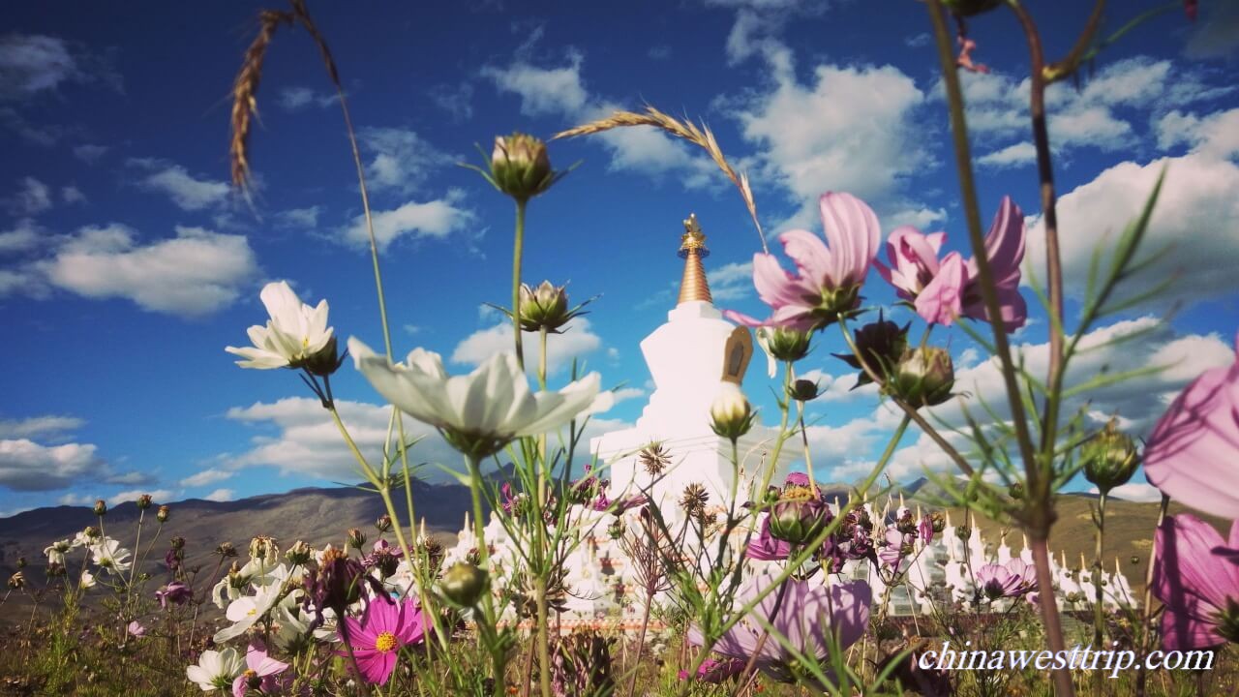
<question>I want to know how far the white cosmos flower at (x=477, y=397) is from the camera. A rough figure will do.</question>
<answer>Approximately 24cm.</answer>
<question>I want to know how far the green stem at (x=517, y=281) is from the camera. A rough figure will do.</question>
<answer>Approximately 26cm.</answer>
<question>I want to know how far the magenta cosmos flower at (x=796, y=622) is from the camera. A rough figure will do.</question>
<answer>Approximately 29cm.</answer>
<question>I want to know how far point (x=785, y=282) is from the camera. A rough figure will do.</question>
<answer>Approximately 26cm.</answer>
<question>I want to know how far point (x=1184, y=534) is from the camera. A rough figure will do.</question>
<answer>Approximately 24cm.</answer>
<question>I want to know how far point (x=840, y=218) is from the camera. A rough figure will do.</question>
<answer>Approximately 25cm.</answer>
